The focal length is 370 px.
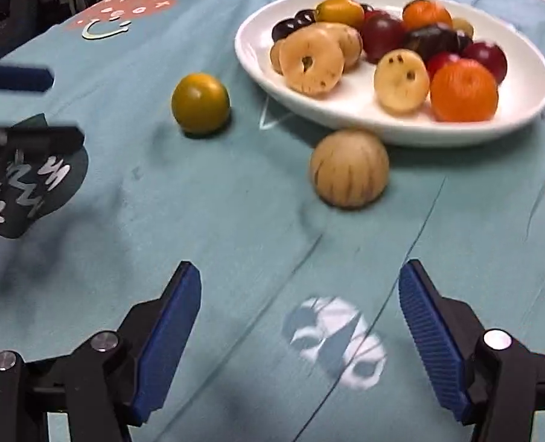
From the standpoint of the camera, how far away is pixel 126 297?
167mm

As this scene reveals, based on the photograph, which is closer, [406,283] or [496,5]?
[406,283]

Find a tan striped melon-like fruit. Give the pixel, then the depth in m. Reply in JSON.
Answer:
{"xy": [348, 169], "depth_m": 0.175}

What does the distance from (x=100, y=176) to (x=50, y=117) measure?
10.7 cm

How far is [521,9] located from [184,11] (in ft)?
1.496

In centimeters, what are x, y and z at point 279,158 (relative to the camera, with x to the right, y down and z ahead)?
(0.4, -3.8, 22.0)

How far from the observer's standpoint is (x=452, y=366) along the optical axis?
0.241ft

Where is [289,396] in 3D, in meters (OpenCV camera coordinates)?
(0.006, 0.071, 0.137)

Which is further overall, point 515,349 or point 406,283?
point 406,283

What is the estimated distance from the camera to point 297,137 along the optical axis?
9.08 inches

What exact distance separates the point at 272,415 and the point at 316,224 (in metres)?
0.096

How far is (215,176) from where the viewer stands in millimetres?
214

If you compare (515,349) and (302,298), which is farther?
(302,298)

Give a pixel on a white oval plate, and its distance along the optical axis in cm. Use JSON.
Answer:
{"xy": [517, 123], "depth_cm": 17.4}

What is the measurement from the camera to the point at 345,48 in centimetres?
24.3

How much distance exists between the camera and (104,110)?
10.27 inches

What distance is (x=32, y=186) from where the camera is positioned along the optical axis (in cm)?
21.3

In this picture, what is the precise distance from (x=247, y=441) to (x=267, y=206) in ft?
0.389

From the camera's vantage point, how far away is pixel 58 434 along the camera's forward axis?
12.4cm
